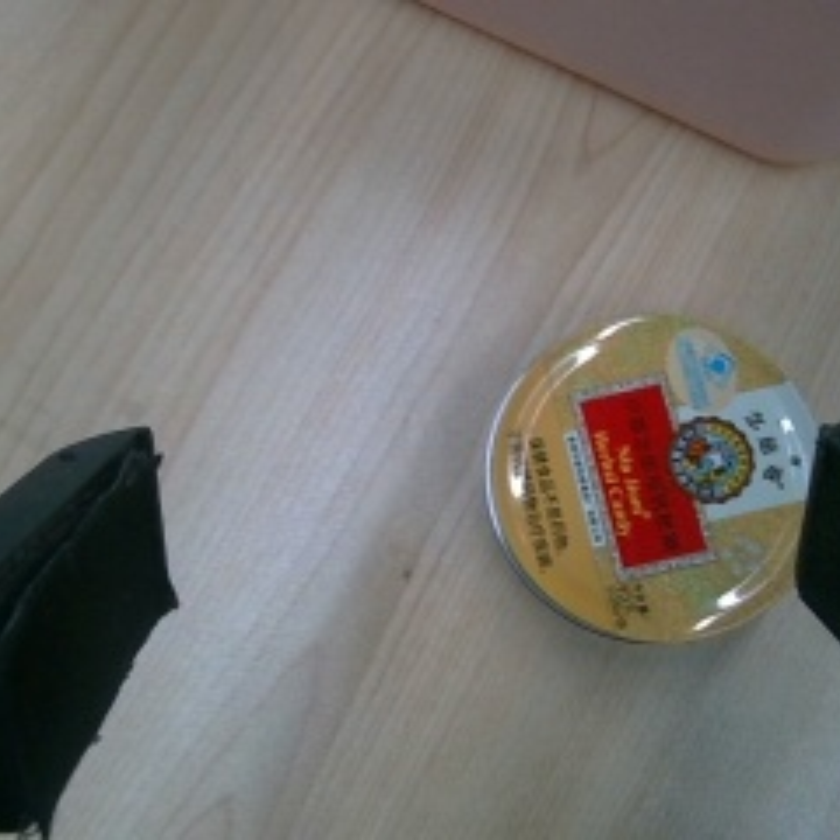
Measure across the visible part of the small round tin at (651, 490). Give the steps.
Real size ≈ 6.7 cm
Edge pixels: (651, 320), (651, 638)
Apparent size = 638 - 320 = 318 px
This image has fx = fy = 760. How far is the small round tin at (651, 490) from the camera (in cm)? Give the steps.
Depth = focal length × real size / apparent size = 760 × 6.7 / 318 = 16.0 cm
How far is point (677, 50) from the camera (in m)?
0.174
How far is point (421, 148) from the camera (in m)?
0.202
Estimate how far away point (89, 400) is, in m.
0.196
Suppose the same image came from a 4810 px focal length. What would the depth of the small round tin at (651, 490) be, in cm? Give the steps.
Depth = focal length × real size / apparent size = 4810 × 6.7 / 318 = 101.3 cm
